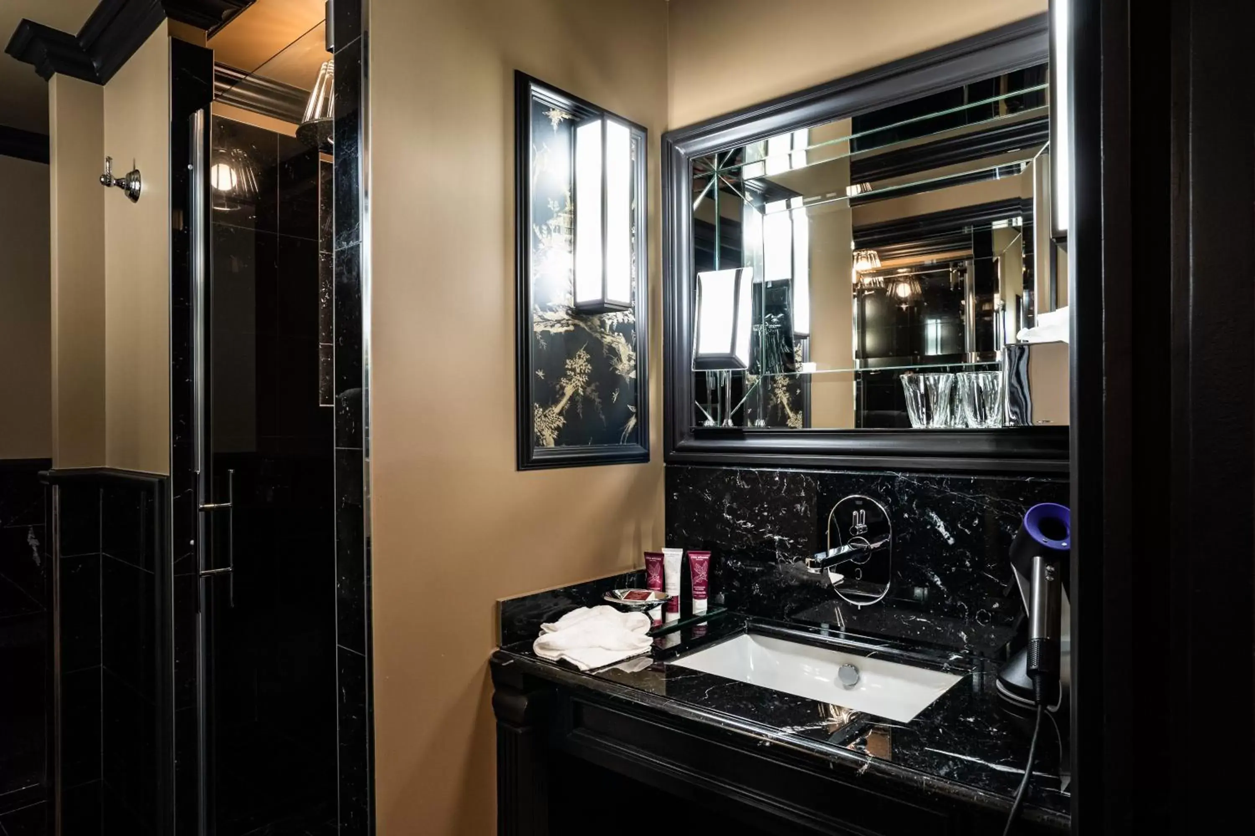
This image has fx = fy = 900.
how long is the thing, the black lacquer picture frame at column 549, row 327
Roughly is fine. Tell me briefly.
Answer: Maybe 0.6 meters.
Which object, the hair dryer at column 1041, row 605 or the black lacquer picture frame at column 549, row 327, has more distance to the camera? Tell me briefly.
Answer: That would be the black lacquer picture frame.
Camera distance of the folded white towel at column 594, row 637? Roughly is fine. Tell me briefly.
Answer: The folded white towel at column 594, row 637 sits about 1.3 meters away.
